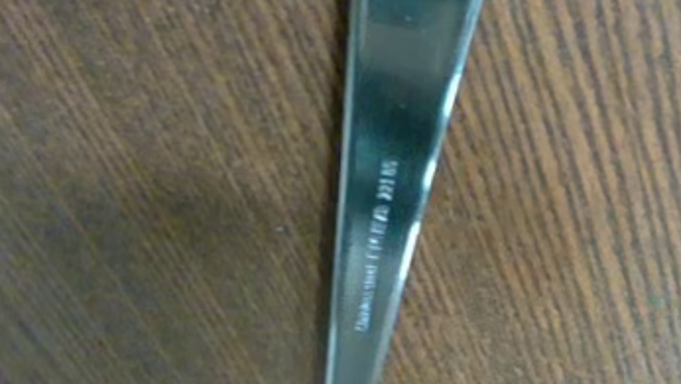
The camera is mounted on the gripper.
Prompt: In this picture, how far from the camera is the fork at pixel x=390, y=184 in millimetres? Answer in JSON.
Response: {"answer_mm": 98}

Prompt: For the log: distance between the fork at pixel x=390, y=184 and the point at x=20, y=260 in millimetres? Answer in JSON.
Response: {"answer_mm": 69}

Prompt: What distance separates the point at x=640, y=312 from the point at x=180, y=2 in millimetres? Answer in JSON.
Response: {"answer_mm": 90}

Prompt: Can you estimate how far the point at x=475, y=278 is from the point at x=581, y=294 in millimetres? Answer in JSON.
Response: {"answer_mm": 19}

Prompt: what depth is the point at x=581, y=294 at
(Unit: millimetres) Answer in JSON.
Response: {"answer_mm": 106}

